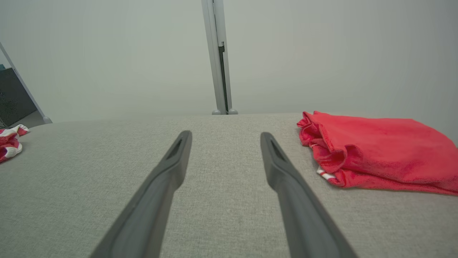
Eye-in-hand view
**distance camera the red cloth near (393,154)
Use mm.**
214 mm

